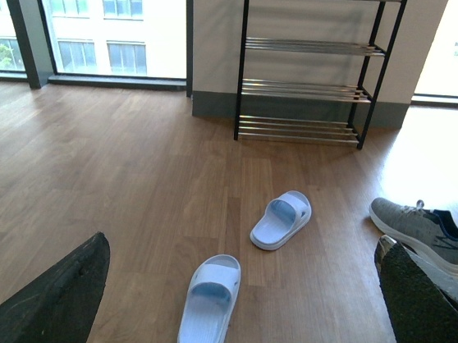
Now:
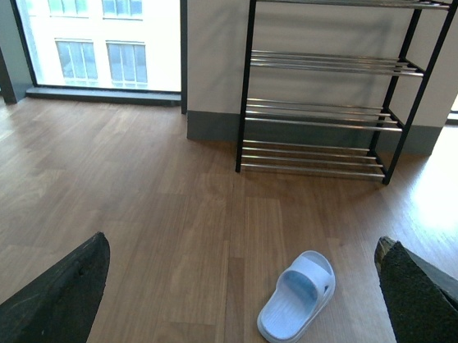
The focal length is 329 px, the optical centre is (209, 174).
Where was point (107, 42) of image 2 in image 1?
[108, 42]
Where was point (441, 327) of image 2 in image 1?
on the gripper
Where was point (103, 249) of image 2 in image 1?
on the gripper
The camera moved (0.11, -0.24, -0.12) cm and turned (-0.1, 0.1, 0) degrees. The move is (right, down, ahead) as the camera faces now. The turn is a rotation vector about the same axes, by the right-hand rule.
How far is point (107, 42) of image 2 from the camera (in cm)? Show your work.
In image 1: (108, 42)
Lens distortion: small
With the camera's turn undone = (108, 42) rotated by (0.1, -0.1, 0) degrees = (107, 41)
Shift in y = 41 - 42 = -1 px, too small to triangulate
Depth ≈ 162.8 cm
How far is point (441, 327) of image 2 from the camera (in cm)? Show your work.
In image 1: it moves with the camera, so can't triangulate
Depth ≈ 7.3 cm
